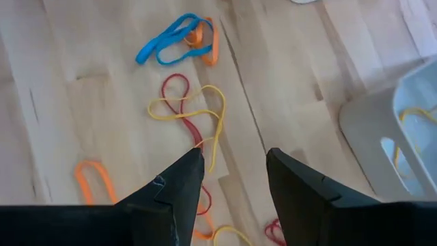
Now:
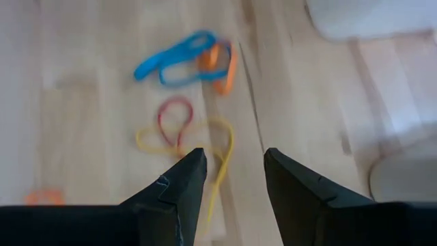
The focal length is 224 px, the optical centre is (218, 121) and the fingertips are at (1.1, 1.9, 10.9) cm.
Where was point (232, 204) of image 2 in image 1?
[231, 155]
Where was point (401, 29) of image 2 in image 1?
out of view
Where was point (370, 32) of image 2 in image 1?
out of view
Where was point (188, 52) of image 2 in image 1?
[178, 34]
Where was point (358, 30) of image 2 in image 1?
out of view
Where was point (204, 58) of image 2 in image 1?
[191, 37]
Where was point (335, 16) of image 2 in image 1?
out of view
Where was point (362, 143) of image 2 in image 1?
[331, 90]
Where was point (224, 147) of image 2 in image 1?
[218, 108]
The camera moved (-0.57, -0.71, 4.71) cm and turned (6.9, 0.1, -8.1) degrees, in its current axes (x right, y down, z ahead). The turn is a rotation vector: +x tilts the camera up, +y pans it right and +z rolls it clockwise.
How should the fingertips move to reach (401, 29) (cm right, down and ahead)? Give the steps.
Match in image 1: out of view, so can't triangulate
Depth ~ 23.5 cm
Right of the camera ~ 19.5 cm
Down from the camera ~ -9.8 cm
From the fingertips = (right, down, depth) - fingertips = (19.5, -9.8, 23.5) - (1.1, 1.9, 10.9) = (18.4, -11.7, 12.6) cm
Between the fingers? no
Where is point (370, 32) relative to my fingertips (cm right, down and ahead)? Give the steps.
Match in image 1: out of view, so can't triangulate
Depth ~ 22.8 cm
Right of the camera ~ 15.7 cm
Down from the camera ~ -9.2 cm
From the fingertips = (right, down, depth) - fingertips = (15.7, -9.2, 22.8) - (1.1, 1.9, 10.9) = (14.6, -11.1, 11.9) cm
Between the fingers? no
